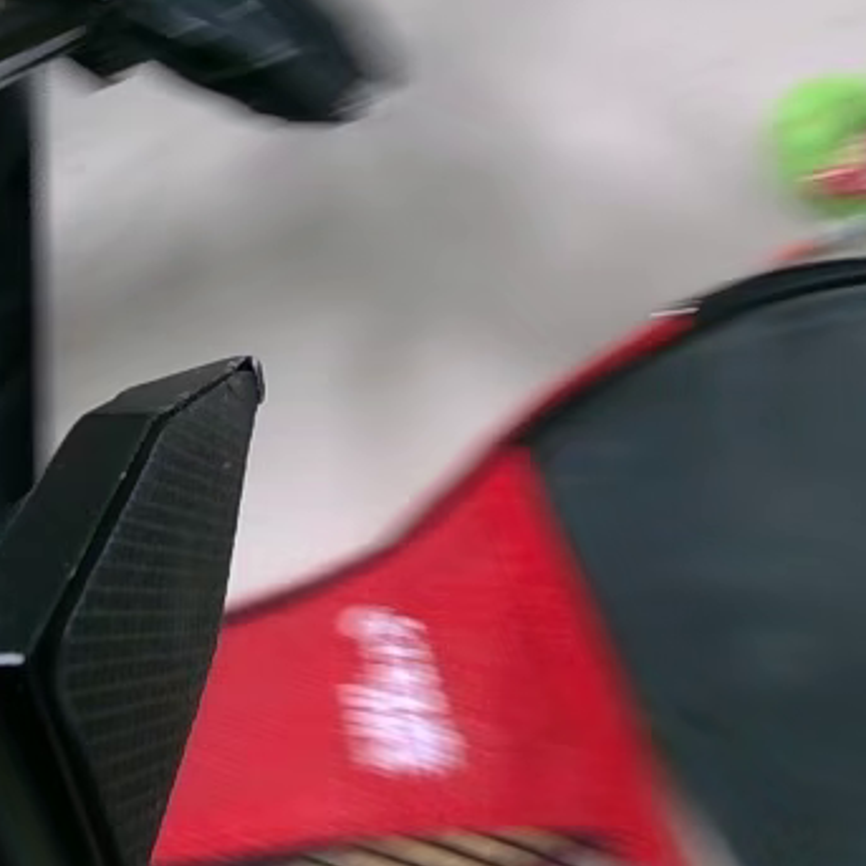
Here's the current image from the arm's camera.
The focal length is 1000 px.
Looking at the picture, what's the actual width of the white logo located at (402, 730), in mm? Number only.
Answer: 20
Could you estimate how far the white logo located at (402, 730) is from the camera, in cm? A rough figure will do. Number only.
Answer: 20
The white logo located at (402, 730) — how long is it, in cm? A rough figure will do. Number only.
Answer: 4
